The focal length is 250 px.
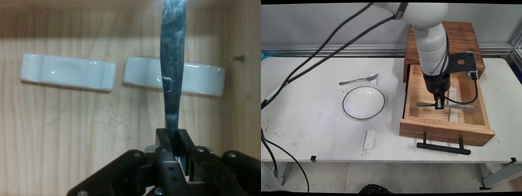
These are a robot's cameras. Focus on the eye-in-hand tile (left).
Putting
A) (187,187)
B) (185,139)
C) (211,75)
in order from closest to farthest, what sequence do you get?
1. (187,187)
2. (185,139)
3. (211,75)

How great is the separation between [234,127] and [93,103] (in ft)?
0.55

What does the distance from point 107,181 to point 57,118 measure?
21.2cm

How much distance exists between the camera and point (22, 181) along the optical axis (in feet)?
0.99

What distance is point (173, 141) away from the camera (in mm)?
174

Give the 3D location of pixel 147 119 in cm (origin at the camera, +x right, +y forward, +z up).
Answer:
(2.0, 29.5, -2.6)

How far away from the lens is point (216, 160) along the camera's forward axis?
0.411ft

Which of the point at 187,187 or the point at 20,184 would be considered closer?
the point at 187,187

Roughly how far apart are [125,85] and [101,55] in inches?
1.87

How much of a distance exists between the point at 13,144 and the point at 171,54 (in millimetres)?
237

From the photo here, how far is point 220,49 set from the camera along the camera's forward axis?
0.957ft

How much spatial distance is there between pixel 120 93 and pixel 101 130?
5.0cm

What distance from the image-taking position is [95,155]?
0.975 feet

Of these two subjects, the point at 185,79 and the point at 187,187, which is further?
the point at 185,79

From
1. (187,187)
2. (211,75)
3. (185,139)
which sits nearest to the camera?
(187,187)

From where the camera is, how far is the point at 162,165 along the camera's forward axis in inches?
4.60

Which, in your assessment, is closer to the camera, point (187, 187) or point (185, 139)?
point (187, 187)

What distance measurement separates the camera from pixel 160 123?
29.3cm

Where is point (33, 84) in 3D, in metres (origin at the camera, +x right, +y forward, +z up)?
(-0.121, 0.307, 0.017)

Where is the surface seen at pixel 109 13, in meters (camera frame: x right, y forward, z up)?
(-0.026, 0.304, 0.104)

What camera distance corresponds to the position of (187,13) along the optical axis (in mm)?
300

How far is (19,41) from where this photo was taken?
31.2 centimetres

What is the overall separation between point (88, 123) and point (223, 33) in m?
0.19
